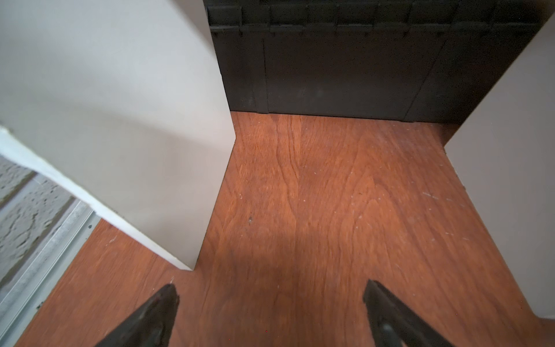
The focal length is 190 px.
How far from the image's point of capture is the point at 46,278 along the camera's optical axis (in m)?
0.18

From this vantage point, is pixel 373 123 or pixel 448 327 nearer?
pixel 448 327

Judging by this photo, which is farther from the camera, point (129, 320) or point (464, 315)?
point (464, 315)

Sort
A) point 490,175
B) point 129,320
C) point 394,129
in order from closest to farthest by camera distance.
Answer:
point 129,320, point 490,175, point 394,129

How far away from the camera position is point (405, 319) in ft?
0.22

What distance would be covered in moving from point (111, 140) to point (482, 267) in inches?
9.73

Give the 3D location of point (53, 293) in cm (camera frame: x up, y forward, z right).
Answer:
(-8.9, 15.5, -17.7)

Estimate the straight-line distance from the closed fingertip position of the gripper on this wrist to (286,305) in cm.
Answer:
5.5

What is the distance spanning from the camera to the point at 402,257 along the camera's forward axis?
0.496ft

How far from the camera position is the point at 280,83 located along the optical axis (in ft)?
0.73

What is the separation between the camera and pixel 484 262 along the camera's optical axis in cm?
14.6

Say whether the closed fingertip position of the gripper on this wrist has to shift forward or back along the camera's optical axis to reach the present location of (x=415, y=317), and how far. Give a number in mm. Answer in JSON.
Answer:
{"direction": "back", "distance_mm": 26}

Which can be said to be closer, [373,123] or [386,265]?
[386,265]

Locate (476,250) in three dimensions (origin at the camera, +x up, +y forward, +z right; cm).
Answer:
(-5.5, 15.1, 15.8)

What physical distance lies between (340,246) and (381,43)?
0.17 meters

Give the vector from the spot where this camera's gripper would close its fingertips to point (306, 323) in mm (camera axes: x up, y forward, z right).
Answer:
(-42, 35, 21)

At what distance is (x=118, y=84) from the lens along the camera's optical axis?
8.7 cm

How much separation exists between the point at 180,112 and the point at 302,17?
131 mm

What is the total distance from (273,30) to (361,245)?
7.63 inches

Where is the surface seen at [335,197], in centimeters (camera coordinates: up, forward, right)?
(-2.0, 18.7, 5.8)

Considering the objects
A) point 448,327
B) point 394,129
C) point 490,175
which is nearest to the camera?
point 448,327

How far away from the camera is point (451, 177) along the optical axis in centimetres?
19.1

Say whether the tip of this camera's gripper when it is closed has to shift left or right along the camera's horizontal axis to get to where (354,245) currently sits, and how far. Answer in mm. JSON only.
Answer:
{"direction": "right", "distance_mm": 65}

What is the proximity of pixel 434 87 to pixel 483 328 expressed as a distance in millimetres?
194

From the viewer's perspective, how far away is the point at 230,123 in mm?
219

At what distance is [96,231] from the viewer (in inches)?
7.26
